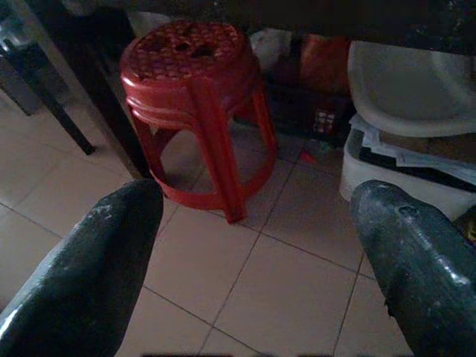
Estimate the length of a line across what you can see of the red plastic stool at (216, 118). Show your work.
Real size ~ 33.8 cm
Edge pixels: (138, 137), (266, 107)
Size in the image = sqrt((266 - 138)**2 + (137 - 107)**2) = 131 px
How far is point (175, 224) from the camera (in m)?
0.907
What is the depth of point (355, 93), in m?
0.720
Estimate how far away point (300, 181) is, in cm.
92.9
